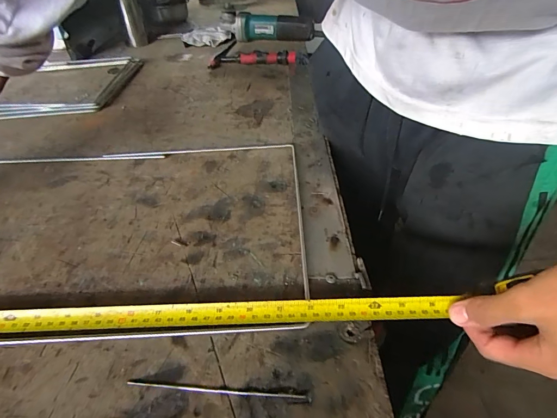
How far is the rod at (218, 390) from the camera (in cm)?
24.3
